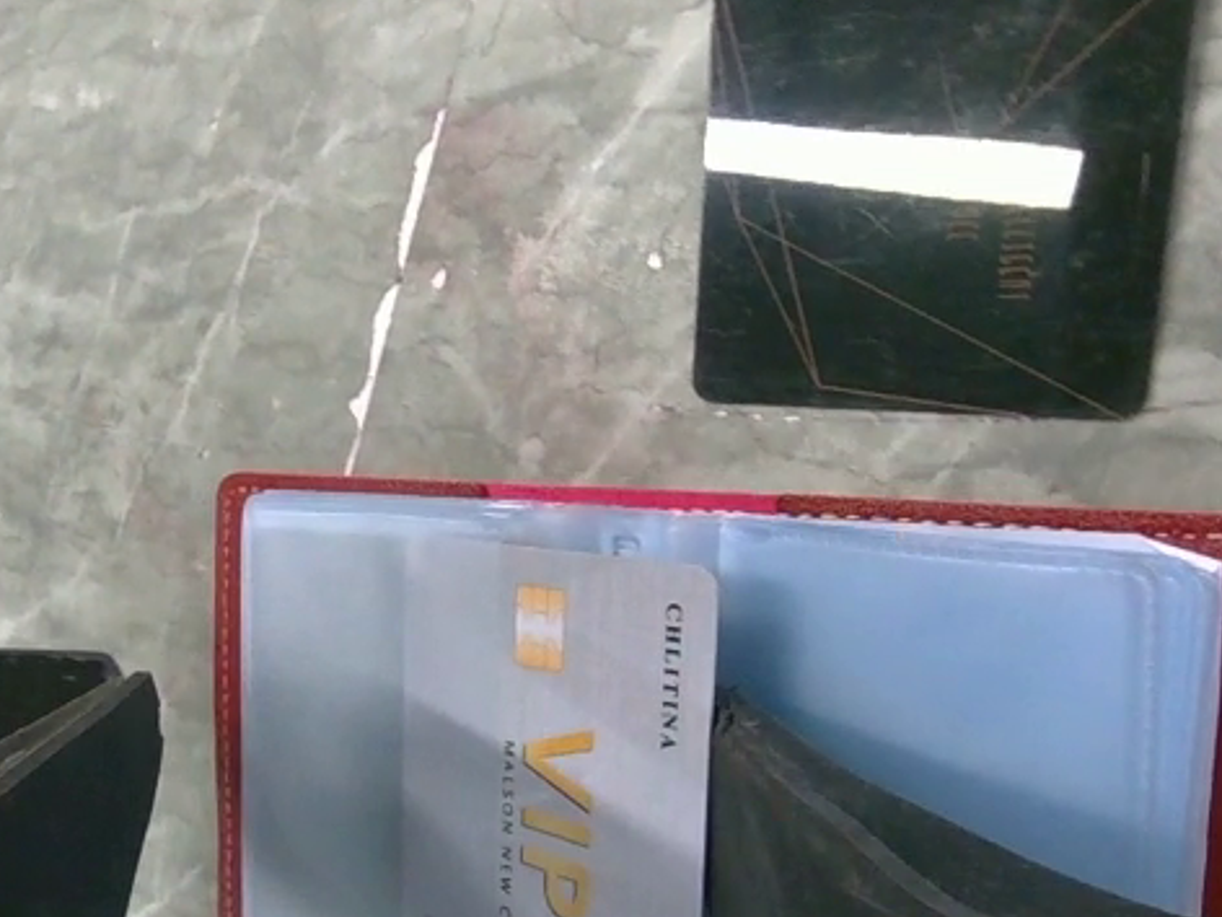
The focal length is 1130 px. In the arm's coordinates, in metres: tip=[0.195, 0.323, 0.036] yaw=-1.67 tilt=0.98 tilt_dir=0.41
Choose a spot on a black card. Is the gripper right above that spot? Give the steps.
Black card: pixel (946, 112)
Spot straight below the gripper: (472, 695)
Offset right in the picture ≈ 0.058 m
Offset up in the picture ≈ 0.073 m
Picture right, in the arm's axes = (cos(yaw), sin(yaw)) = (cos(-1.67), sin(-1.67)) = (-0.099, -0.995)
Picture up, in the arm's axes = (-sin(yaw), cos(yaw)) = (0.995, -0.099)
Move = offset right × picture right + offset up × picture up = 0.058 × (-0.099, -0.995) + 0.073 × (0.995, -0.099) = (0.067, -0.065) m
Target = tip + move = (0.195, 0.323) + (0.067, -0.065) = (0.262, 0.258) m
Distance to move = √(0.067² + (-0.065)²) = 0.093 m
Lined up (within 0.02 m)? 0.093 ≥ 0.02, so no
